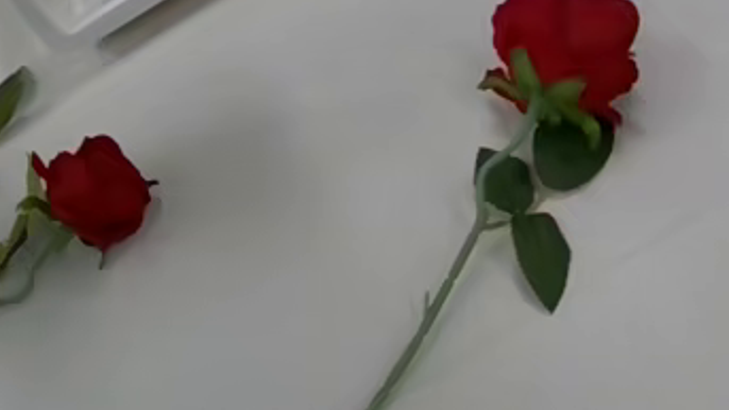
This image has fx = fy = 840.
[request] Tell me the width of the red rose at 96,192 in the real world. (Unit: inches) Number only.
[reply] 2.9
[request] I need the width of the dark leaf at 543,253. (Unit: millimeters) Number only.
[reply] 28
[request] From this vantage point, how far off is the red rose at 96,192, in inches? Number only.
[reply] 22.0
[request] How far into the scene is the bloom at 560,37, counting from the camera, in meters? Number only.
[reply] 0.458
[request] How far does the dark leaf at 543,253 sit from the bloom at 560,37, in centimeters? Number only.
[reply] 11.9
